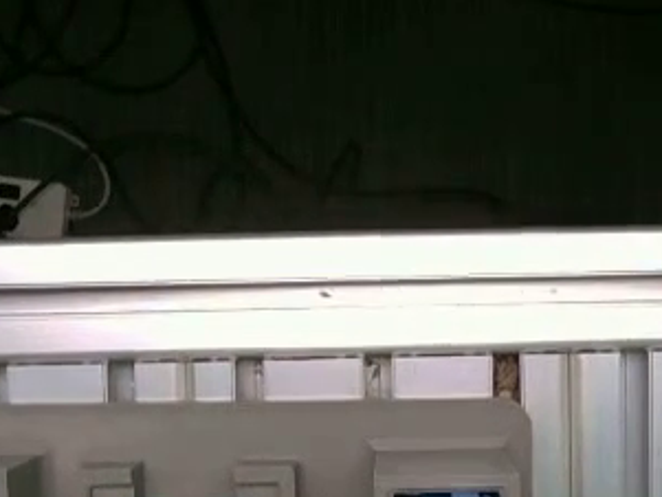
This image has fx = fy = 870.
- distance to the spot at (x=73, y=196) minus distance to the spot at (x=388, y=374): 86.4 cm
- depth at the spot at (x=564, y=377): 26.4 cm
- the spot at (x=238, y=297) camera distance: 27.4 cm
- further back: the spot at (x=95, y=23) or the spot at (x=102, y=282): The spot at (x=95, y=23)
- the spot at (x=636, y=166) depth value: 107.1 cm
